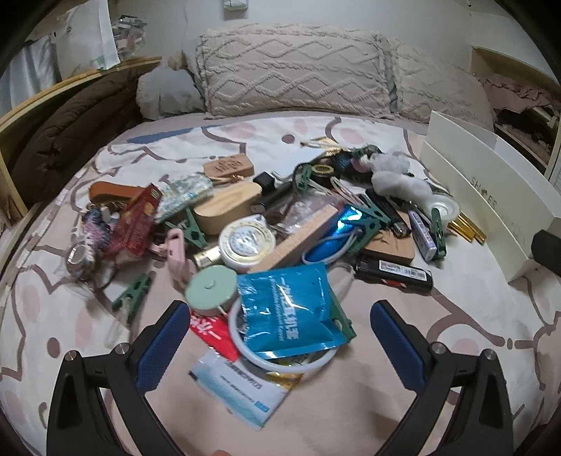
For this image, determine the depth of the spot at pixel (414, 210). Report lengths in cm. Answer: The depth is 21.3 centimeters.
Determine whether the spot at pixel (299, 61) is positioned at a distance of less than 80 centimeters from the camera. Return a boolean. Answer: True
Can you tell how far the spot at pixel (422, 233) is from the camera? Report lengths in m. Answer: Approximately 0.192 meters.
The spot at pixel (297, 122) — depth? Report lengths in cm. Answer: Approximately 38.2 centimeters.
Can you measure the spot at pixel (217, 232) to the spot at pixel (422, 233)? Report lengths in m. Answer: They're about 0.218 meters apart.
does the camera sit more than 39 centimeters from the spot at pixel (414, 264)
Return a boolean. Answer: False
